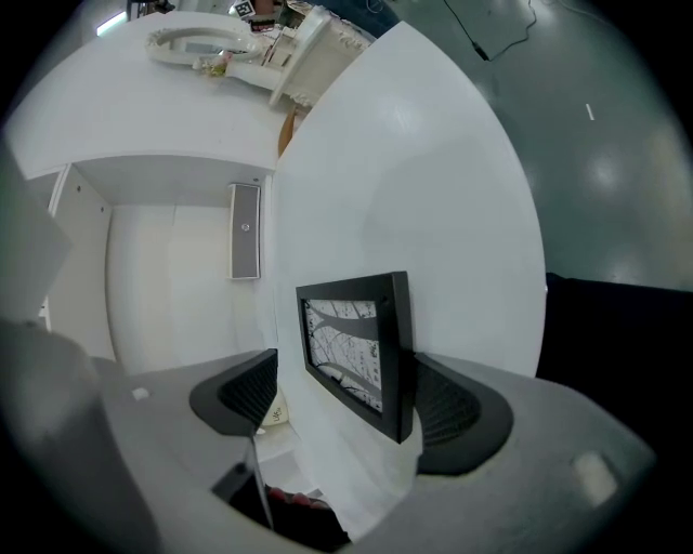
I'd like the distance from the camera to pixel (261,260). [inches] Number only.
14.2

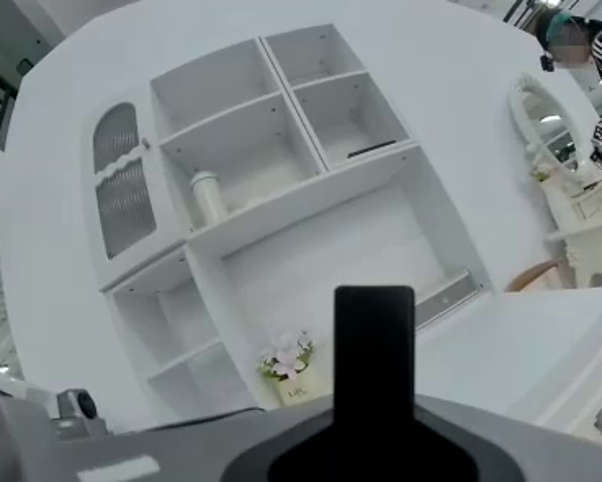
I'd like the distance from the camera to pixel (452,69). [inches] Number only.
39.2

